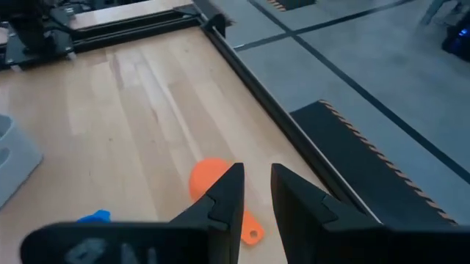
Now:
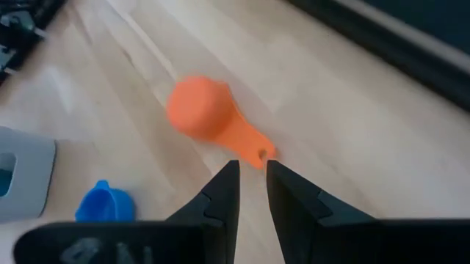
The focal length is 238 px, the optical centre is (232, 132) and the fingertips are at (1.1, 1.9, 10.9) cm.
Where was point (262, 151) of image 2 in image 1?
[254, 232]
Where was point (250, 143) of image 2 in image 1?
[247, 223]
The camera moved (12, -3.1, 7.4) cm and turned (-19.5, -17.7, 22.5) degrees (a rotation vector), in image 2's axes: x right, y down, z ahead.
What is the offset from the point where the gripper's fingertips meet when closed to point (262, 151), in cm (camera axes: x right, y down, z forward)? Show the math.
Match in image 1: (254, 232)
Lens distortion: small
With the camera's turn undone = (254, 232) rotated by (19.5, 17.7, -22.5) degrees = (350, 121)
Parallax in x = 350 − 262 = 88 px
Pixels from centre = 350 − 232 = 118 px
Depth = (focal length × move right − pixels from centre × move ahead) / parallax = (238 × 12 − 118 × 7.4) / 88 = (2856 − 873.2) / 88 = 1982.8 / 88 = 22.5 cm
Right of the camera = (x − centre x) × depth / focal length = (262 − 232) × 22.5 / 238 = 2.8 cm
Down from the camera = (y − centre y) × depth / focal length = (151 − 132) × 22.5 / 238 = 1.8 cm
Offset = (right, down, depth) − fingertips = (2.8, 1.8, 22.5) − (1.1, 1.9, 10.9) = (1.7, -0.1, 11.6) cm
Would the fingertips close on that exact spot? no
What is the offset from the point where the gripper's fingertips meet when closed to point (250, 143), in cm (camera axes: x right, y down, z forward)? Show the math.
Match in image 1: (247, 223)
Lens distortion: small
With the camera's turn undone = (247, 223) rotated by (19.5, 17.7, -22.5) degrees = (340, 116)
Parallax in x = 340 − 250 = 90 px
Pixels from centre = 340 − 232 = 108 px
Depth = (focal length × move right − pixels from centre × move ahead) / parallax = (238 × 12 − 108 × 7.4) / 90 = (2856 − 799.2) / 90 = 2056.8 / 90 = 22.9 cm
Right of the camera = (x − centre x) × depth / focal length = (250 − 232) × 22.9 / 238 = 1.7 cm
Down from the camera = (y − centre y) × depth / focal length = (143 − 132) × 22.9 / 238 = 1.1 cm
Offset = (right, down, depth) − fingertips = (1.7, 1.1, 22.9) − (1.1, 1.9, 10.9) = (0.6, -0.8, 12.0) cm
Would the fingertips close on that exact spot? no
